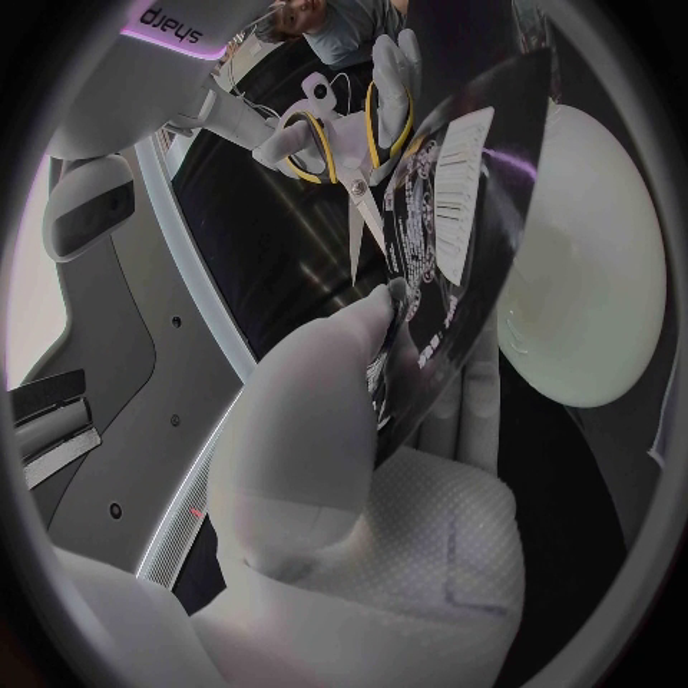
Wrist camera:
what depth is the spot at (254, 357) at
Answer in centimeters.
175.8 cm
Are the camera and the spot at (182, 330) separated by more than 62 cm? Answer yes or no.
yes
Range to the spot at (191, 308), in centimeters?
130.4 cm
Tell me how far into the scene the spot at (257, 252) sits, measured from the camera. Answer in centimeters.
141.4 cm
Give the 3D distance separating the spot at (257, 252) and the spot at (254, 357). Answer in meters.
0.791 m
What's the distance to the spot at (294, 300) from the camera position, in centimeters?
152.3 cm
